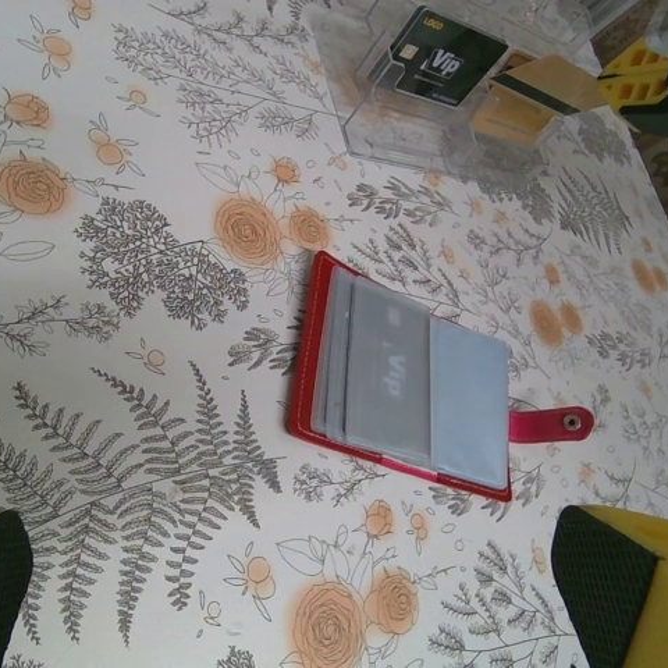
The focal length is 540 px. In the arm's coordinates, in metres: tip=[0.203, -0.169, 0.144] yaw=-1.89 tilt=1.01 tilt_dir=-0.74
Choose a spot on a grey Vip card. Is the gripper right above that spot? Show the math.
Grey Vip card: at (386, 365)
Going straight down, the gripper lands at: (90, 560)
Gap right in the picture ≈ 0.140 m
Gap up in the picture ≈ 0.099 m
Picture right, in the arm's axes = (cos(yaw), sin(yaw)) = (cos(-1.89), sin(-1.89)) = (-0.314, -0.949)
Picture up, in the arm's axes = (-sin(yaw), cos(yaw)) = (0.949, -0.314)
Move = gap right · picture right + gap up · picture up = 0.140 · (-0.314, -0.949) + 0.099 · (0.949, -0.314) = (0.050, -0.164) m
Goal = tip + move = (0.203, -0.169) + (0.050, -0.164) = (0.253, -0.333) m
Length of the move = √(0.050² + (-0.164)²) = 0.171 m
Lined up (within 0.02 m)? 0.171 ≥ 0.02, so no
